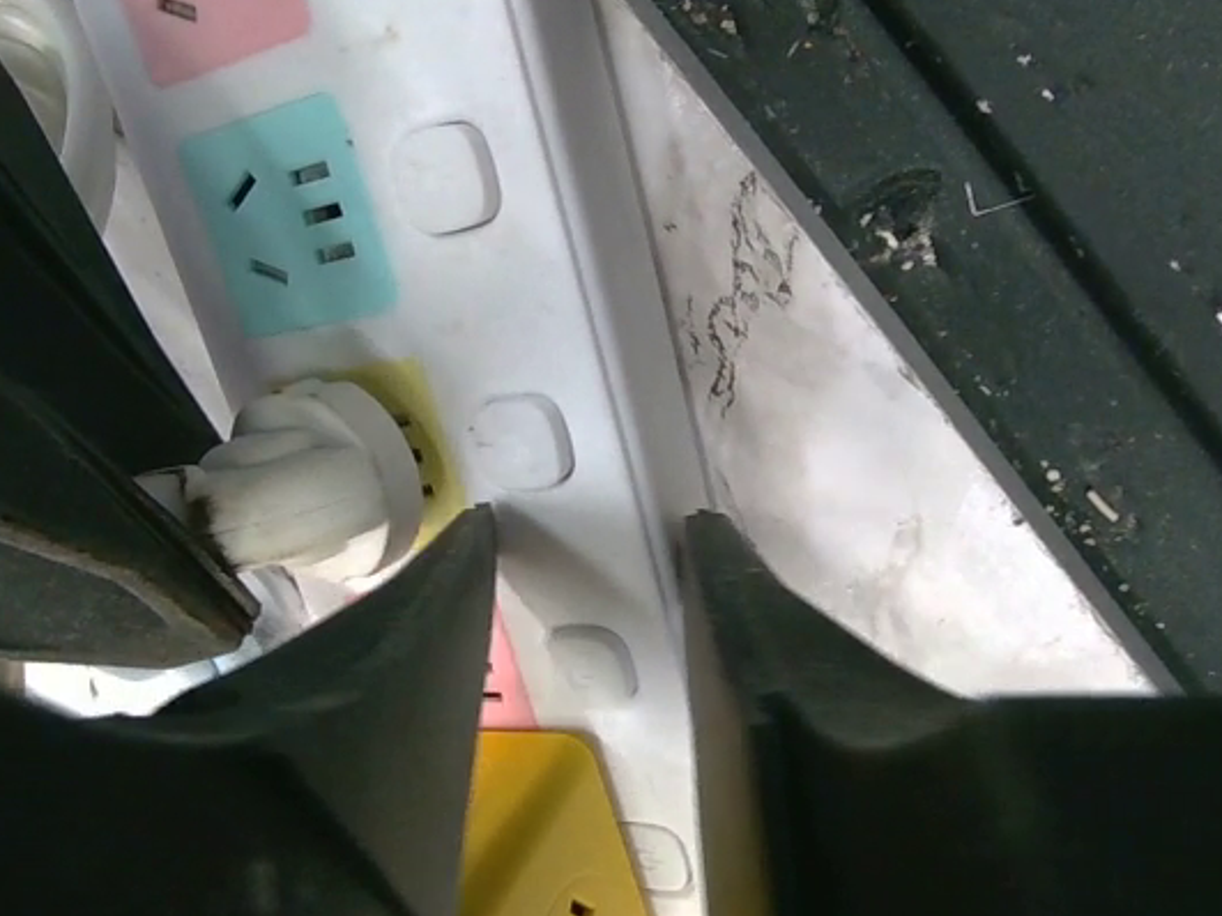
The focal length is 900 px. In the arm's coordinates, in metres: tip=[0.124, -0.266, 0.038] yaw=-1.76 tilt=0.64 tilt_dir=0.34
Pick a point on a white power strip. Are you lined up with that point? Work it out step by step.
White power strip: at (350, 56)
Going straight down, the gripper lands at: (598, 536)
Gap right in the picture ≈ -0.035 m
Gap up in the picture ≈ 0.074 m
Picture right, in the arm's axes = (cos(yaw), sin(yaw)) = (cos(-1.76), sin(-1.76)) = (-0.188, -0.982)
Picture up, in the arm's axes = (-sin(yaw), cos(yaw)) = (0.982, -0.188)
Move = gap right * picture right + gap up * picture up = -0.035 * (-0.188, -0.982) + 0.074 * (0.982, -0.188) = (0.079, 0.020) m
Target = tip + move = (0.124, -0.266) + (0.079, 0.020) = (0.203, -0.246) m
Distance to move = sqrt(0.079^2 + 0.020^2) = 0.081 m
Lined up (within 0.02 m)? 0.081 >= 0.02, so no
